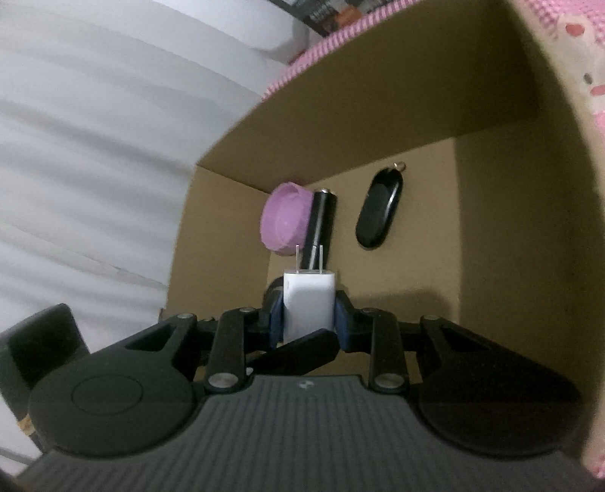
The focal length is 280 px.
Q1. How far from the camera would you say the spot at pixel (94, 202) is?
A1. 0.876 m

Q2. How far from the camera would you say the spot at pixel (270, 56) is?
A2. 1.175 m

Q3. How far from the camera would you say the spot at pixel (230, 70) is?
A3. 1.233 m

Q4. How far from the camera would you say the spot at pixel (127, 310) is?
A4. 0.926 m

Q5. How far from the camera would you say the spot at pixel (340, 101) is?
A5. 0.172 m

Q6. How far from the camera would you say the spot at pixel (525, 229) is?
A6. 0.130 m

